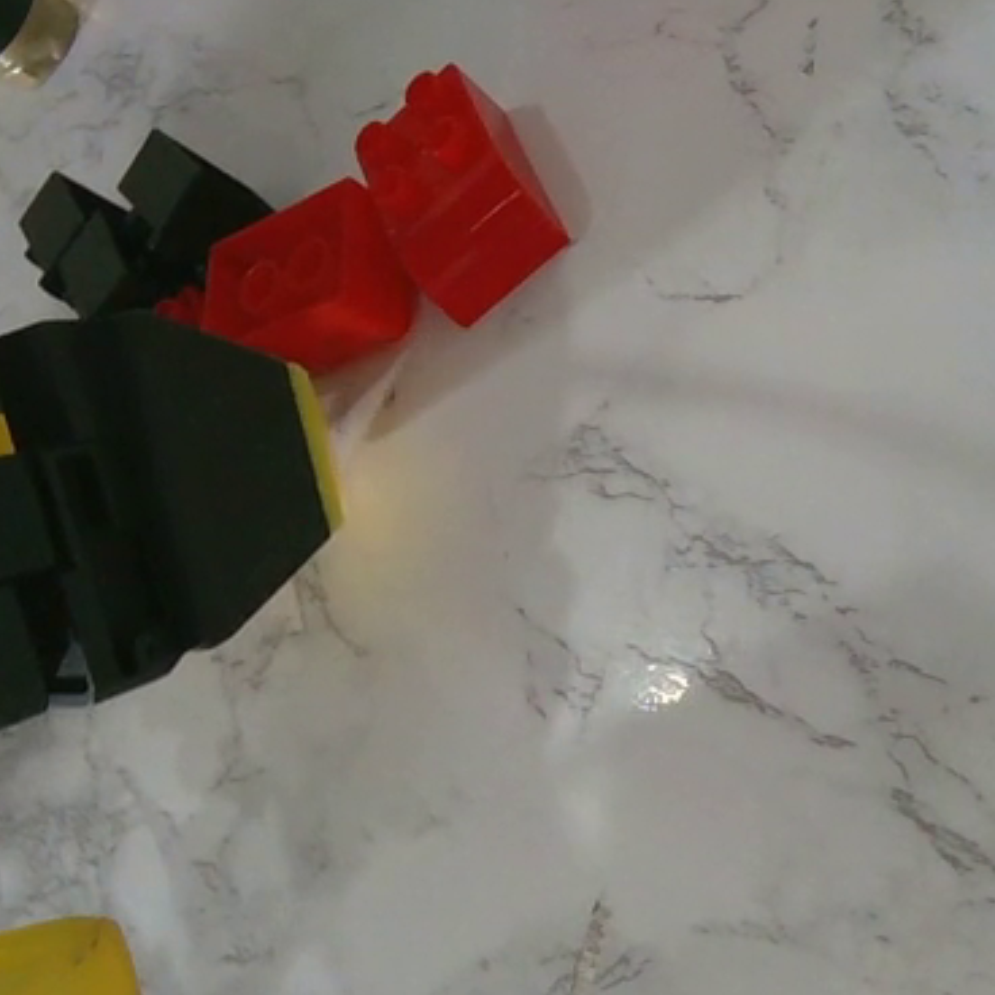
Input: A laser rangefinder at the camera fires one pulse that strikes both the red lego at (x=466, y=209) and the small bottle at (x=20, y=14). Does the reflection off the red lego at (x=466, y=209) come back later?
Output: no
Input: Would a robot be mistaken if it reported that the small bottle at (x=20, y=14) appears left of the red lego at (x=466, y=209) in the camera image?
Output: no
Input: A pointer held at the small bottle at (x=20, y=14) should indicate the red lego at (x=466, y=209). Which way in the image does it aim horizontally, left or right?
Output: right
